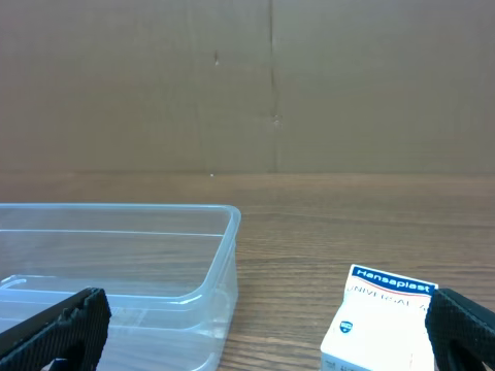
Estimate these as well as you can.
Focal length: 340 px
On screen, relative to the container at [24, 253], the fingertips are lower.
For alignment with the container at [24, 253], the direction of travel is left.
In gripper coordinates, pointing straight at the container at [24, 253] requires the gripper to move down.
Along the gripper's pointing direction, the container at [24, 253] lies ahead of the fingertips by 0.25 m.
